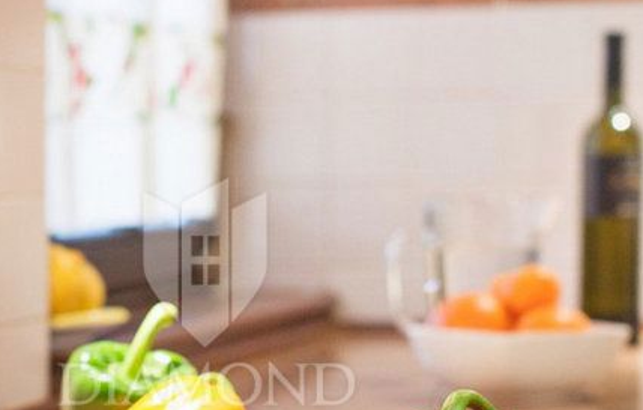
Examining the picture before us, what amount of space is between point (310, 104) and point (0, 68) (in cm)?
127

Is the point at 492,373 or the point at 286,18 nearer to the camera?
the point at 492,373

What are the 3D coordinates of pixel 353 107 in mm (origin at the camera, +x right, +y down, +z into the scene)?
(54, -165, 3342)

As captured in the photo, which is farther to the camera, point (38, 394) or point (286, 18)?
point (286, 18)

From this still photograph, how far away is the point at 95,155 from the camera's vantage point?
280 cm

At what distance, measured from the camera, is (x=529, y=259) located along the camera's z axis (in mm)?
2648

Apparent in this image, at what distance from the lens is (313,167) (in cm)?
336

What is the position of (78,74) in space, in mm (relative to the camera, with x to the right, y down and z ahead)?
(-340, -183, 2744)

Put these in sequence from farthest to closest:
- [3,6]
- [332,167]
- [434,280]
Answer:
[332,167], [434,280], [3,6]

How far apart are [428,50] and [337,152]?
0.76ft

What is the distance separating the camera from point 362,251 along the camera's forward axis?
334 centimetres

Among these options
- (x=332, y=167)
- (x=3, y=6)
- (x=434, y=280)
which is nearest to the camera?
(x=3, y=6)

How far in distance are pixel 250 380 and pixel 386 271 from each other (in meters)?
1.17

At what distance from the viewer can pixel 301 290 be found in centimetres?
334

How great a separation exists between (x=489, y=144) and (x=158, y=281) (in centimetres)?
164

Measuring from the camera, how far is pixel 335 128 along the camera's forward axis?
3350 mm

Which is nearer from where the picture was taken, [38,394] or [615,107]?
[38,394]

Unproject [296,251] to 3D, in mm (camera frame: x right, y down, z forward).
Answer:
(-43, 80, 3369)

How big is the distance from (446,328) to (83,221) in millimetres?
575

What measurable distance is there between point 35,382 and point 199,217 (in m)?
0.60

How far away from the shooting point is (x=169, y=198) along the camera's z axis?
9.78 ft

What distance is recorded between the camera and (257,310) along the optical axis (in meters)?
2.97

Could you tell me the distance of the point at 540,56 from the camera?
3.26 m
